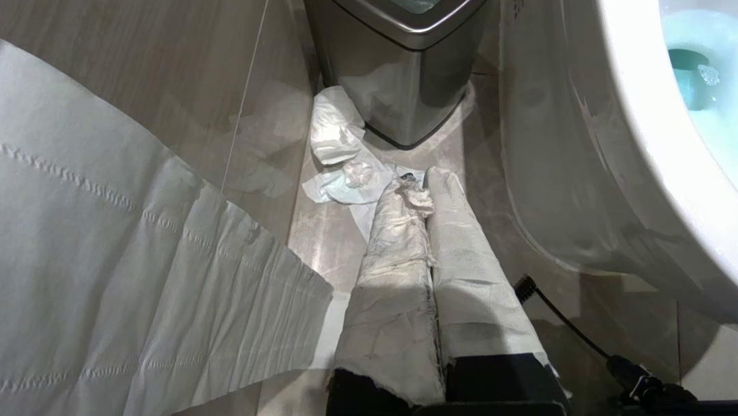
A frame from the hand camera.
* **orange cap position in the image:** Not found
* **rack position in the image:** No rack in this image
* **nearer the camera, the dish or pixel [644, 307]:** Can't see any dish
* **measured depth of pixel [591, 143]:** 37.2 cm
